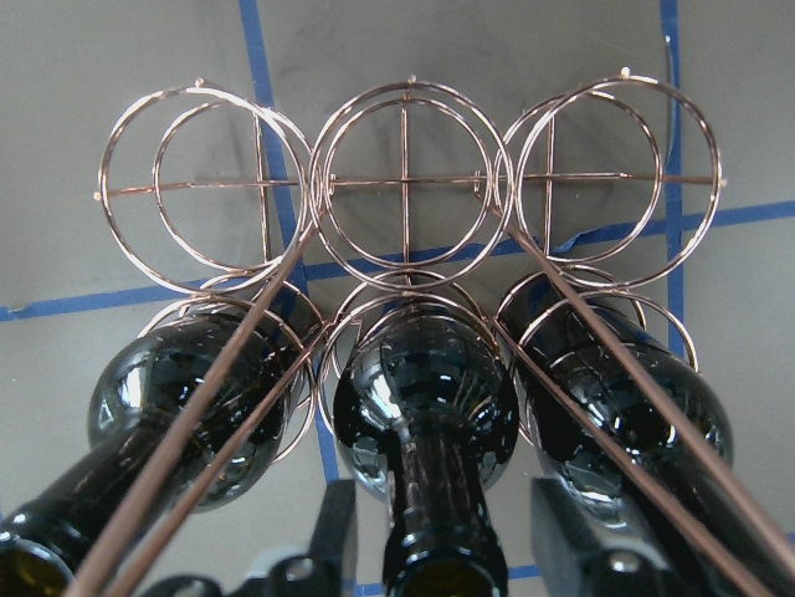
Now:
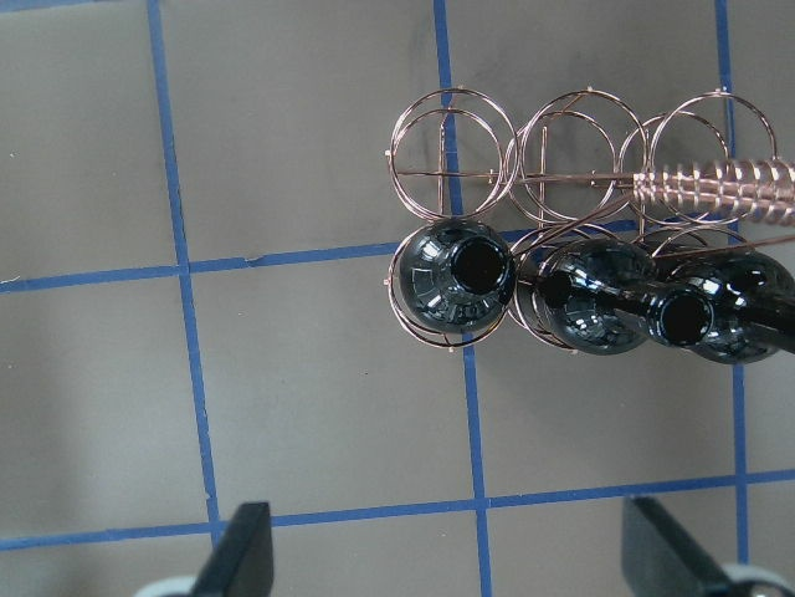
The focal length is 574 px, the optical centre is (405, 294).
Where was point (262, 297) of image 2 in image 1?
[40, 358]
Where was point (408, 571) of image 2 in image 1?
out of view
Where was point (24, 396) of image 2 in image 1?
out of view
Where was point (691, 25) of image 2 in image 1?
out of view
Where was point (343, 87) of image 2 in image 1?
[106, 61]
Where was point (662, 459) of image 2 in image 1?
hidden
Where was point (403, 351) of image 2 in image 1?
hidden
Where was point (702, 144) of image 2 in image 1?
[633, 125]
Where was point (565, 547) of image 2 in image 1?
out of view
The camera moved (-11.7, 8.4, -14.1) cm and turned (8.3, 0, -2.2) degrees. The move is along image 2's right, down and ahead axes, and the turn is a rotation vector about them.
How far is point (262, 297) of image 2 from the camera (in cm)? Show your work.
Same point in image 1: (40, 358)
Lens distortion: small
Without the rotation = (40, 358) rotated by (-8.3, 0, 2.2) degrees = (27, 430)
Disparity in x = 27 - 262 = -235 px
Pixels from centre = 27 - 405 = -378 px
Depth = (focal length * move right - pixels from centre * move ahead) / disparity = (574 * (-11.7) - (-378) * (-14.1)) / (-235) = (-6715.8 - 5329.8) / (-235) = -12045.6 / (-235) = 51.3 cm
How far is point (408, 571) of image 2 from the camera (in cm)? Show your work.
Same point in image 1: out of view, so can't triangulate
Estimated depth ≈ 53.1 cm
